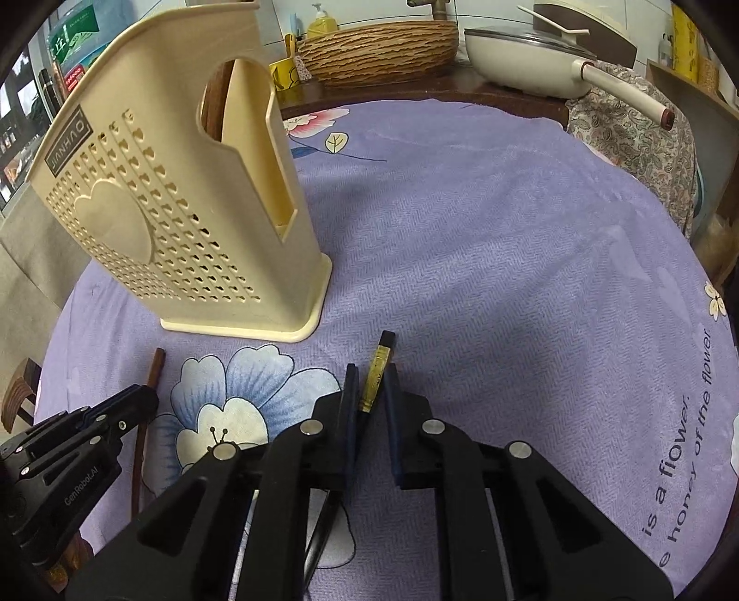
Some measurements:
What depth would a depth sensor at the camera report for pixel (382, 81)?
A. 0.257 metres
B. 0.830 metres
C. 0.462 metres
C
Find the depth of pixel (455, 296).
A. 0.032 metres
B. 0.067 metres
C. 0.015 metres
D. 0.143 metres
D
Pixel (578, 297) is less than 0.074 metres from camera, true?
A. Yes
B. No
B
